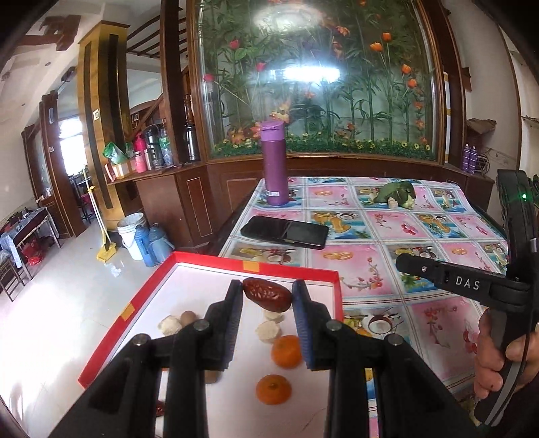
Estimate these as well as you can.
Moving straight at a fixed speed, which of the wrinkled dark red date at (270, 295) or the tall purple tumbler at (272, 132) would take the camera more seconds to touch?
the tall purple tumbler
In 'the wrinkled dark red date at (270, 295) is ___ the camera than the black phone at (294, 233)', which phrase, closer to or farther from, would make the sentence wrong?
farther from
